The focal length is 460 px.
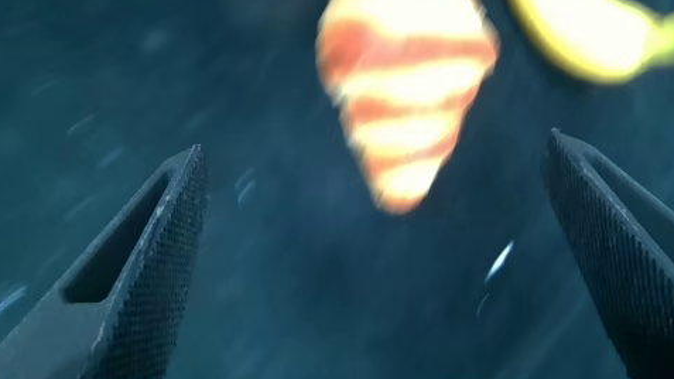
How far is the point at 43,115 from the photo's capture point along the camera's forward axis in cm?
17.6

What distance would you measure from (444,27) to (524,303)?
0.168 metres

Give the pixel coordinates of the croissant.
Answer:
(407, 51)

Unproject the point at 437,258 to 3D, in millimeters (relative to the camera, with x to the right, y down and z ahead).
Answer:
(53, 36, 242)

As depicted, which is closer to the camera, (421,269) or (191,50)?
(191,50)

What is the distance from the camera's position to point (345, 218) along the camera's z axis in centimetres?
22.2

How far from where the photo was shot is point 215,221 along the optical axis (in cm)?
20.2

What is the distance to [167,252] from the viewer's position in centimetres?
9.1

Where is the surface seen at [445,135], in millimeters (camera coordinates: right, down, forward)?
(49, -24, 203)

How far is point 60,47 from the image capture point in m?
0.176

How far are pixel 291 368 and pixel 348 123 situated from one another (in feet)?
0.389

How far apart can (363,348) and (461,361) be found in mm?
60

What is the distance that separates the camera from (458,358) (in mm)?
251

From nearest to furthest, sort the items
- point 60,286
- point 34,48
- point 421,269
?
point 60,286 < point 34,48 < point 421,269

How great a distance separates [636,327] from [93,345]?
0.301 ft

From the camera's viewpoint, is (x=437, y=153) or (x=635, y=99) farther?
(x=635, y=99)

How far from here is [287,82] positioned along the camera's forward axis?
0.680 feet

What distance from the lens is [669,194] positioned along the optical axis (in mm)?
301
